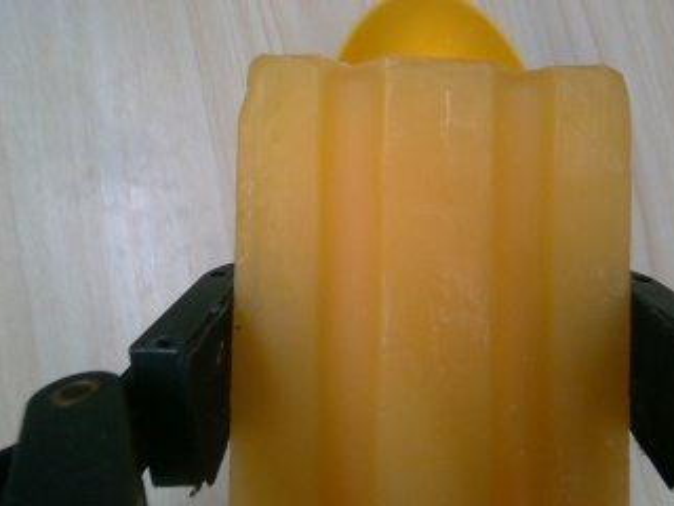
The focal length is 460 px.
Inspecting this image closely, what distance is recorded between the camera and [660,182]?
0.199m

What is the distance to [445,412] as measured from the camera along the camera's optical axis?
6.9 centimetres

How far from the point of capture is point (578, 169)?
2.78 inches

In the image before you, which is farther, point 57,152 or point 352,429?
point 57,152

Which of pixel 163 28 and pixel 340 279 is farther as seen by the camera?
pixel 163 28

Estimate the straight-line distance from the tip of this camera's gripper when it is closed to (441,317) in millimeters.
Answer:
42

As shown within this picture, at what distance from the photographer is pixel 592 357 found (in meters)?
0.070

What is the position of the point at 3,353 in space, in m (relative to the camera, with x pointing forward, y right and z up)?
(0.193, -0.132, -0.040)

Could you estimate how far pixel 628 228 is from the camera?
7.1 cm

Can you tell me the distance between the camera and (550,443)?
0.228 feet

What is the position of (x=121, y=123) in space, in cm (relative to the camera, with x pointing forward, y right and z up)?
(20.3, -9.2, 5.5)

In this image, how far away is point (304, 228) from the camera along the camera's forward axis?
0.074 meters

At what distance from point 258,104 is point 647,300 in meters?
0.072

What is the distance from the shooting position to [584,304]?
0.229 feet

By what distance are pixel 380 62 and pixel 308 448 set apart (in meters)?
0.063

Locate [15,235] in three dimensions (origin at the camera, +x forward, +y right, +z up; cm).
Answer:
(19.9, -13.1, 0.7)

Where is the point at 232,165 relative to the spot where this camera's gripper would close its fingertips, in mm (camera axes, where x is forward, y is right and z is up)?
(90, -63, 44)

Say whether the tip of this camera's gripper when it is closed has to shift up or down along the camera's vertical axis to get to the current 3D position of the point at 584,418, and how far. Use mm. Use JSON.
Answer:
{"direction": "down", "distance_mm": 20}

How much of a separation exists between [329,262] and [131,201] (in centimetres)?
15.3

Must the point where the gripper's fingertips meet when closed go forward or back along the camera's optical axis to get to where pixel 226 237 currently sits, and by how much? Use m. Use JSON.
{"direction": "forward", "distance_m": 0.087}

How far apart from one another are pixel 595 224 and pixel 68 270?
7.79 inches

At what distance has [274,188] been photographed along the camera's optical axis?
0.245ft

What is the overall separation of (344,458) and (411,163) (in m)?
0.048

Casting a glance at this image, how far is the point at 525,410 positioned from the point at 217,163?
0.166m
